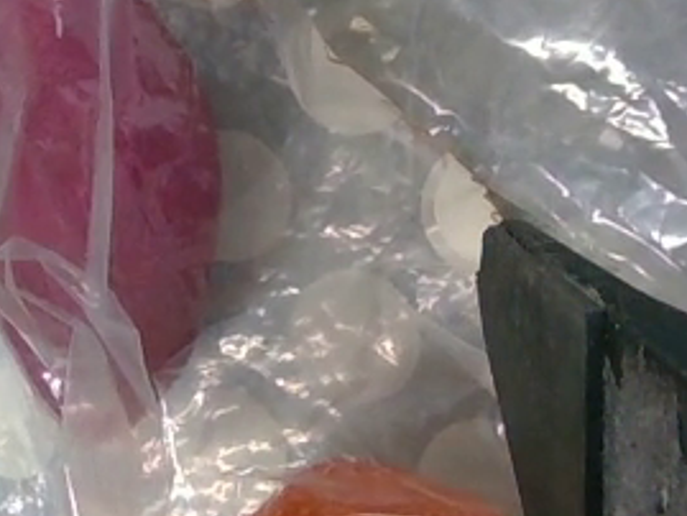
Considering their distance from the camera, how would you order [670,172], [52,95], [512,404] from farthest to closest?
[670,172] > [52,95] > [512,404]

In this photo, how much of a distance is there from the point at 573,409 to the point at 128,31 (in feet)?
0.387

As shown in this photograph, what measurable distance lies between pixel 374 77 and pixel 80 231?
70mm

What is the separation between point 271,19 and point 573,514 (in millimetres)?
136

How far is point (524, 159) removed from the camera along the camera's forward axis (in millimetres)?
206

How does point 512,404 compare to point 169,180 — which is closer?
point 512,404

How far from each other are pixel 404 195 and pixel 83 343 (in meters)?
0.073

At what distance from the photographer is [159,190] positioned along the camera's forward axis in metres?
0.192

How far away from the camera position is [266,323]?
0.751 feet

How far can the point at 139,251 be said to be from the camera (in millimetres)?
192

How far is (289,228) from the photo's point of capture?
0.223m

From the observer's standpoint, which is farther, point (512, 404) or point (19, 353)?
point (19, 353)

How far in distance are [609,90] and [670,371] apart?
0.120 metres

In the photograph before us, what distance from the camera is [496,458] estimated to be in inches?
8.64

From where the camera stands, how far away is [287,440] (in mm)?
232

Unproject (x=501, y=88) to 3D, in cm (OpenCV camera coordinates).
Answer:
(3.2, -3.5, 20.5)

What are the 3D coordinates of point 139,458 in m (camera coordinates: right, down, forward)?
(-0.049, 0.047, 0.243)

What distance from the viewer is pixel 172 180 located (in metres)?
0.195

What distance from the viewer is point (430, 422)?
222mm

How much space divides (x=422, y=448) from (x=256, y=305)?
0.047 m

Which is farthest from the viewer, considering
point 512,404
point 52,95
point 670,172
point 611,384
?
point 670,172

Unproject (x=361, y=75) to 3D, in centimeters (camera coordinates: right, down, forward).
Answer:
(0.4, -3.9, 21.2)

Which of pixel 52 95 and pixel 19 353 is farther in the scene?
pixel 19 353
